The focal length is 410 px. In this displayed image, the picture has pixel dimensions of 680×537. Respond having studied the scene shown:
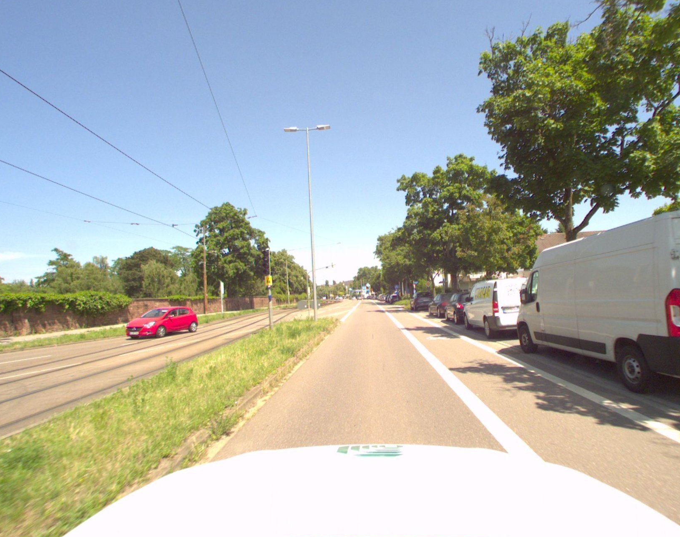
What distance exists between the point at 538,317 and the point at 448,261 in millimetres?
24702

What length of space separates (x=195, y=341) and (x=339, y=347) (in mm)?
7766

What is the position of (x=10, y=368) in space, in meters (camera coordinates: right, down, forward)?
(-9.17, 2.79, 11.89)

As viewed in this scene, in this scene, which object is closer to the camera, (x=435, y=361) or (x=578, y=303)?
(x=578, y=303)

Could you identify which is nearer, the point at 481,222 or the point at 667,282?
the point at 667,282

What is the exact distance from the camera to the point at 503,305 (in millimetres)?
11957

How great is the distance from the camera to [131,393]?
243 inches

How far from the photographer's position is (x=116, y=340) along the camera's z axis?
1992 cm

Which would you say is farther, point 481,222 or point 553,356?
point 481,222

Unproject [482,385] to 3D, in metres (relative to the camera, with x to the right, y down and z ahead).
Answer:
(2.33, 1.87, 6.32)

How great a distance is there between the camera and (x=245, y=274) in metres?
62.5

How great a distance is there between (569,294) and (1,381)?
12.4 m

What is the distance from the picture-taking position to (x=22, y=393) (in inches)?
316

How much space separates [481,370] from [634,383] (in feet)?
8.23

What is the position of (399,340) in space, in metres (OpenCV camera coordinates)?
(1.99, 2.32, 13.02)

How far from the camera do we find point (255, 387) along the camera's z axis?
628 cm

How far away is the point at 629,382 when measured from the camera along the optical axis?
5.65 m

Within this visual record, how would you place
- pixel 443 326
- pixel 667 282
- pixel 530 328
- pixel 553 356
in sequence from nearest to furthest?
pixel 667 282, pixel 553 356, pixel 530 328, pixel 443 326

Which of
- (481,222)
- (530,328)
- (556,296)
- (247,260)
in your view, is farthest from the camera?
(247,260)

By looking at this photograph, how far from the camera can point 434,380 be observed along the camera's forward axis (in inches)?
266

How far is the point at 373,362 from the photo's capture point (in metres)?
8.81

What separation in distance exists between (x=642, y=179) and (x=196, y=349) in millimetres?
14727

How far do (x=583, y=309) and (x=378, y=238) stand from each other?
67682mm
